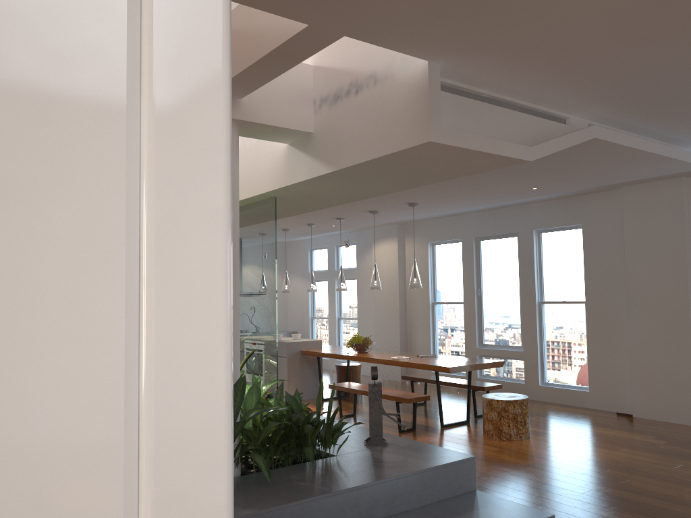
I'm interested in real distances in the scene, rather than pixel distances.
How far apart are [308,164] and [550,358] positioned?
5347mm

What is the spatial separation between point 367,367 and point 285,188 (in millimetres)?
7160

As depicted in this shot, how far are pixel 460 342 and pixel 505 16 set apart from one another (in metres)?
7.18

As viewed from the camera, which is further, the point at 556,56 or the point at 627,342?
the point at 627,342

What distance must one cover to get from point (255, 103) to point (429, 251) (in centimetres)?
645

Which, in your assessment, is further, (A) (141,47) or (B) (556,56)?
(B) (556,56)

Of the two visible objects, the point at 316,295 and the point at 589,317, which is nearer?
the point at 589,317

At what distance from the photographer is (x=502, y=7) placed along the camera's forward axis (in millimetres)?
2640

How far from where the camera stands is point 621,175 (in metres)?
5.54

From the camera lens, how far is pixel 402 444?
435 cm

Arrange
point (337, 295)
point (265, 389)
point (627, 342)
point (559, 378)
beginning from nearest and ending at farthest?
point (265, 389) → point (627, 342) → point (559, 378) → point (337, 295)

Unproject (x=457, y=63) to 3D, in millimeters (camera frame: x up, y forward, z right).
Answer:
(1069, 3275, 615)

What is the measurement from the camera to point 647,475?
185 inches

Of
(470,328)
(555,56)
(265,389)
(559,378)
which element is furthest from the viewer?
(470,328)

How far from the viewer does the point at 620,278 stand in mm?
7255

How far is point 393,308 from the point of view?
1038 centimetres

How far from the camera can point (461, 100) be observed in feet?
11.7

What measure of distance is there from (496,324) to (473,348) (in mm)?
555

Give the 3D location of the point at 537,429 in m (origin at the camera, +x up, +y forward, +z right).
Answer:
(-1.82, 6.40, 2.05)

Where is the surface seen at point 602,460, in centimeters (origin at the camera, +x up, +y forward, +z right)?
(-174, 517, 222)

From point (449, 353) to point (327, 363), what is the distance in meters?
3.35

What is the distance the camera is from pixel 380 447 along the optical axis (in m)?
4.26

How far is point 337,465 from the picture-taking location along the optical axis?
381 centimetres
